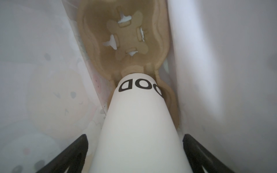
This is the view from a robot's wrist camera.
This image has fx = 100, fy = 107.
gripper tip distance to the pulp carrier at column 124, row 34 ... 0.123 meters
